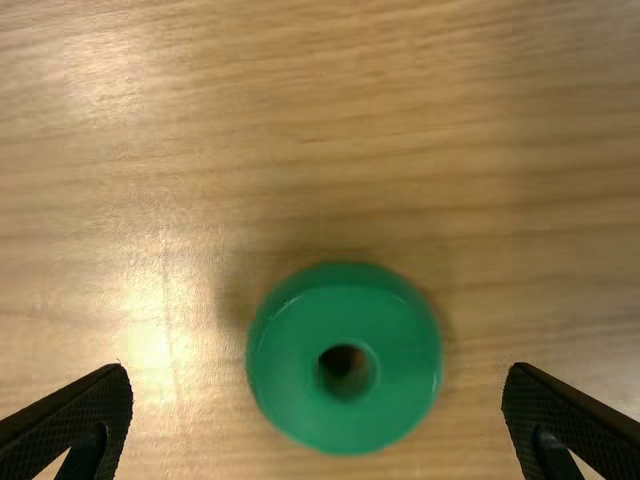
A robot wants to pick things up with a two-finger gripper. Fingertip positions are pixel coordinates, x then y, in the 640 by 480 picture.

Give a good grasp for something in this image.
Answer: [[216, 349], [469, 334]]

